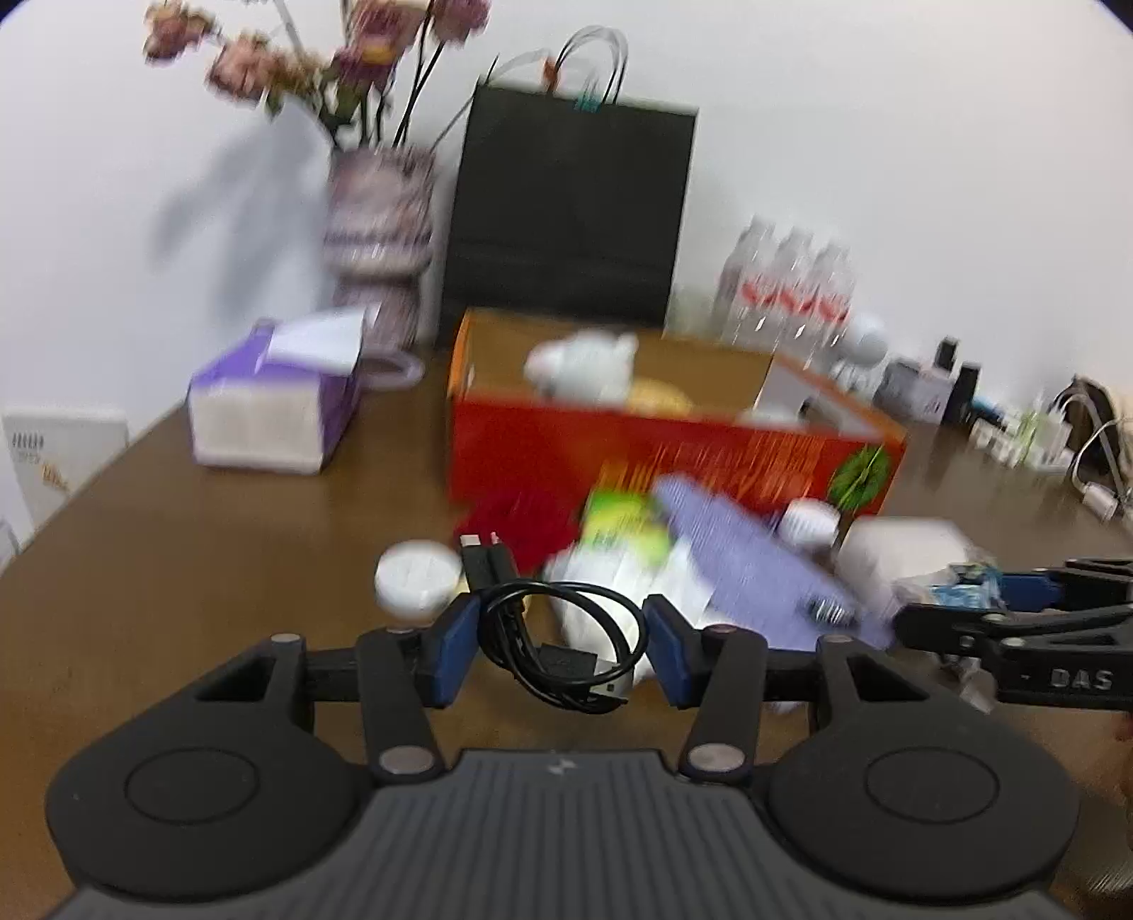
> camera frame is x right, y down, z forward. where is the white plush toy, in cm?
(1.2, -6.5, 29.6)
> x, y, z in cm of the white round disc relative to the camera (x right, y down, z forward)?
(-6.8, 4.8, 24.0)
